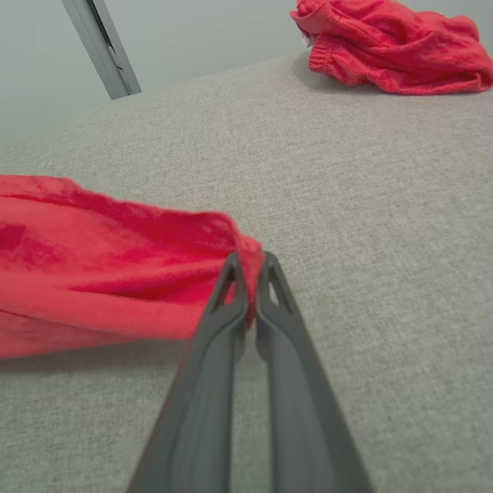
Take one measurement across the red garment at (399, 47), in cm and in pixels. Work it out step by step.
Actual size ≈ 12.8 cm
Opposite edges: (313, 47), (483, 47)
Size in pixels = 483 − 313 = 170 px
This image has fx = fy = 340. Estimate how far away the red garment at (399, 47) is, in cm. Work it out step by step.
Distance = focal length × actual size ÷ size in pixels = 340 × 12.8 ÷ 170 = 25.6 cm
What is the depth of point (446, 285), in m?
0.147
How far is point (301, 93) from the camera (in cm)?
28.6
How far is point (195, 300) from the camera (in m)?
0.144
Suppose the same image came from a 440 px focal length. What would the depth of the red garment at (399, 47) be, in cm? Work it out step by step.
Distance = focal length × actual size ÷ size in pixels = 440 × 12.8 ÷ 170 = 33.1 cm
